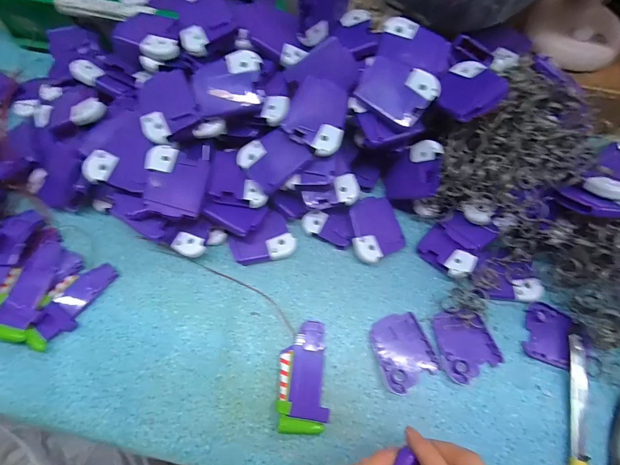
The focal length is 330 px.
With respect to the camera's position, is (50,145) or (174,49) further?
(50,145)

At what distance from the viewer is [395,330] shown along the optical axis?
30.7 centimetres

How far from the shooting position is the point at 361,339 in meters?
0.305

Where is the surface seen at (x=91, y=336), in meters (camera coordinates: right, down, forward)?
(-0.197, 0.093, 0.294)

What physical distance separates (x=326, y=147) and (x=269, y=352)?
0.191 m

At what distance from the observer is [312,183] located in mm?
303

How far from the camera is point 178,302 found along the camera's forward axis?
1.028 ft

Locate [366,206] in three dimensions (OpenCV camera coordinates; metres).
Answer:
(0.056, -0.026, 0.324)

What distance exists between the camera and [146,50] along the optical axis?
0.996 feet

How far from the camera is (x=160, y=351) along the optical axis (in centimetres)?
29.4

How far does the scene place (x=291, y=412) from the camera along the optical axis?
0.897 ft

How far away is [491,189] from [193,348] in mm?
304

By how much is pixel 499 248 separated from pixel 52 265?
16.79 inches

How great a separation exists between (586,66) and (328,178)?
29.2 centimetres

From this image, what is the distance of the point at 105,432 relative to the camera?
269 mm

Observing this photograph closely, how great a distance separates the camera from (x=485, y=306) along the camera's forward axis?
31.0cm

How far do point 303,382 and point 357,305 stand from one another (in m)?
0.084

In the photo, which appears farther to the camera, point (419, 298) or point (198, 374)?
point (419, 298)

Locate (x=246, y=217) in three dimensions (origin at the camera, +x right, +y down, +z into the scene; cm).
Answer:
(-5.9, -1.4, 30.7)

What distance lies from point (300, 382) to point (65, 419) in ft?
0.642

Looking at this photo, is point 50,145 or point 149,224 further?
point 50,145
